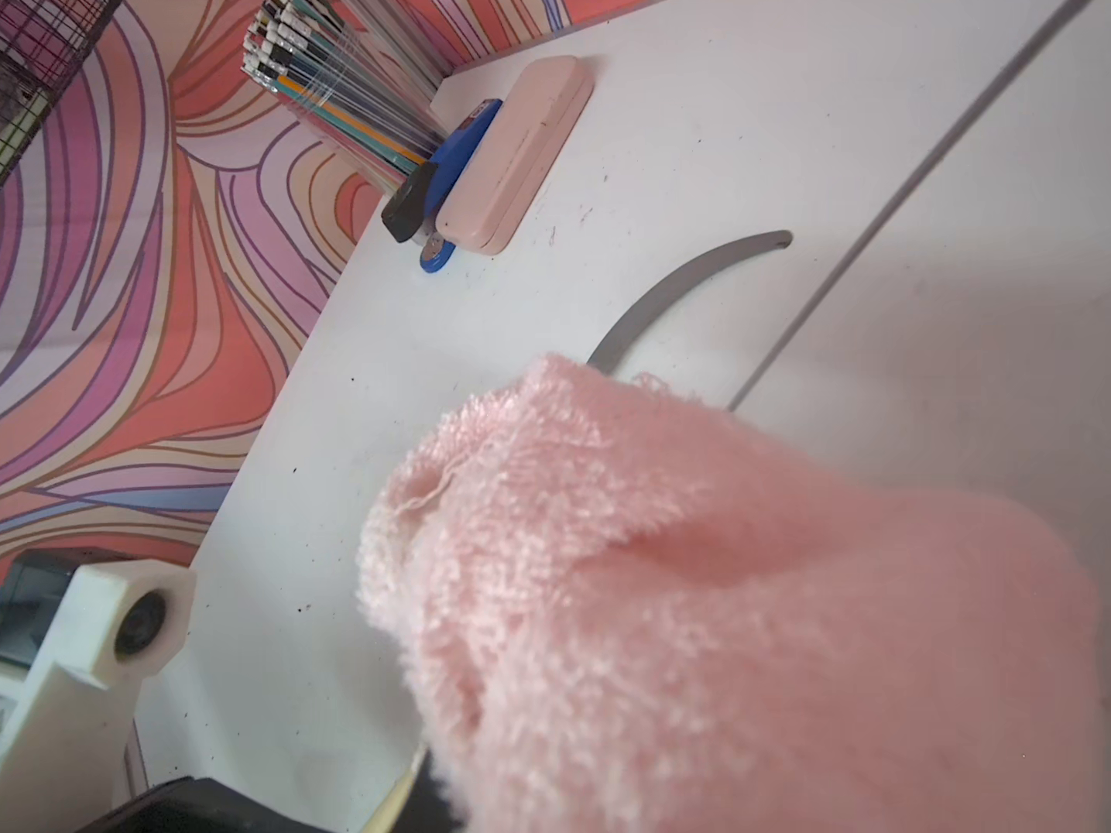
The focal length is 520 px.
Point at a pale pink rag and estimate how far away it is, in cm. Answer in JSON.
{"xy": [676, 653], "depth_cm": 5.6}
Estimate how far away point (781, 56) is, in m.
0.321
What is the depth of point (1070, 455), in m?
0.172
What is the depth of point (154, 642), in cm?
17.7
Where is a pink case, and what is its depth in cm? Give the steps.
Position in the image: (495, 189)
Opposite edges: (461, 248), (574, 57)
Size in the image = √((574 − 461)² + (248 − 57)²) = 222 px
Actual size ≈ 17.0 cm
Distance = focal length × actual size ÷ size in the image = 520 × 17.0 ÷ 222 = 39.8 cm
